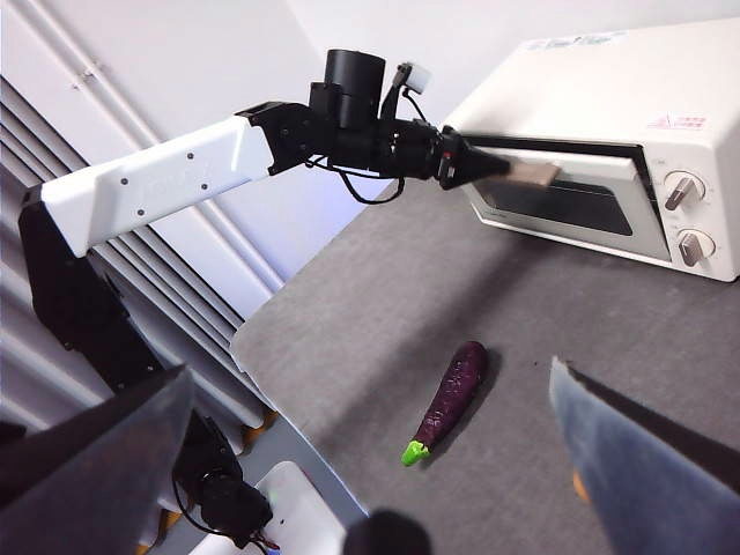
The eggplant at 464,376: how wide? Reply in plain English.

38 millimeters wide.

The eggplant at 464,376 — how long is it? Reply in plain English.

Best guess, 150 millimeters.

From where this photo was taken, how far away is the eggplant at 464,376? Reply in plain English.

The eggplant at 464,376 sits about 611 millimeters away.

